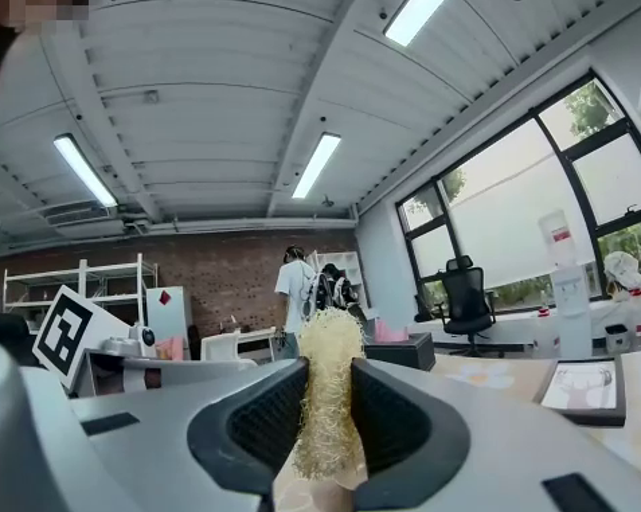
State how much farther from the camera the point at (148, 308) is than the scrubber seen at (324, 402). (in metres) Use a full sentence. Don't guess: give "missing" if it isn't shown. Relative to the camera, the point at (148, 308) is deeper than the scrubber seen at (324, 402) by 2.18 m.
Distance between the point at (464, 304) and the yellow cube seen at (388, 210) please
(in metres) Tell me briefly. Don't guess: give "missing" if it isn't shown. missing
